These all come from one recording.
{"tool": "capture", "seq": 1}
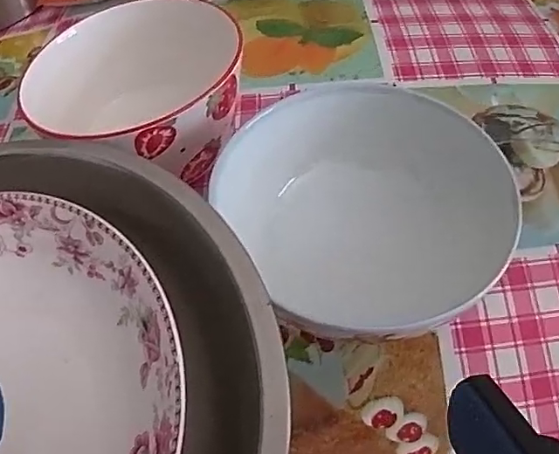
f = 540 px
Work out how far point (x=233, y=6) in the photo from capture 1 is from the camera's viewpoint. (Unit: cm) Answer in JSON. {"estimate_cm": 36.5}
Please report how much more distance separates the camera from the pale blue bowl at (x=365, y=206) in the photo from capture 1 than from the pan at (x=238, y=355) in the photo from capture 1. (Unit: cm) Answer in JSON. {"estimate_cm": 6.8}
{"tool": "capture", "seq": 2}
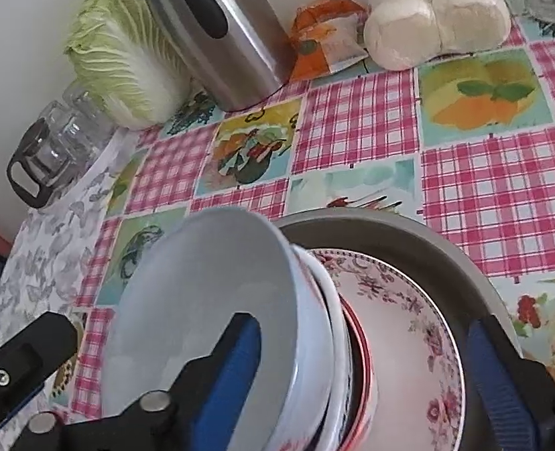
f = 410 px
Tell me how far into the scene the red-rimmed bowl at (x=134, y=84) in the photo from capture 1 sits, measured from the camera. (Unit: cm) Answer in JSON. {"estimate_cm": 29.0}
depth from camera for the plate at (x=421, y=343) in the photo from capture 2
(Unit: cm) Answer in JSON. {"estimate_cm": 20.1}
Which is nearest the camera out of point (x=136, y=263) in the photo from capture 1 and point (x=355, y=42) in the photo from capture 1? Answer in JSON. {"estimate": "point (x=136, y=263) in the photo from capture 1"}
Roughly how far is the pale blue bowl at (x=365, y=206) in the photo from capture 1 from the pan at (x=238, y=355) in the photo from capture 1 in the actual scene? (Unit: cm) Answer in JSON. {"estimate_cm": 9.4}
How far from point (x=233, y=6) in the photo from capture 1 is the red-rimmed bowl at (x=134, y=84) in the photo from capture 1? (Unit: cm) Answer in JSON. {"estimate_cm": 11.9}
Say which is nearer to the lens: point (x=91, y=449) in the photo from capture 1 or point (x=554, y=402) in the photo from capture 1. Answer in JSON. {"estimate": "point (x=91, y=449) in the photo from capture 1"}
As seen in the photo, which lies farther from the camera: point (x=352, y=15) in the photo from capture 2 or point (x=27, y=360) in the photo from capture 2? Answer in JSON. {"estimate": "point (x=352, y=15) in the photo from capture 2"}
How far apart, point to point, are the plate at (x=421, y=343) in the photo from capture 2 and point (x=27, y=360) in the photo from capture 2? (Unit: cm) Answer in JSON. {"estimate_cm": 18.2}
